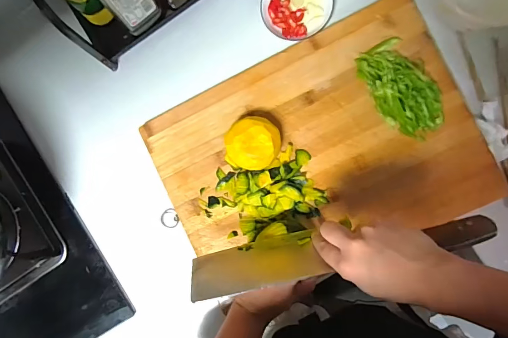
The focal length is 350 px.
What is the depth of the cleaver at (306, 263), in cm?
38.9
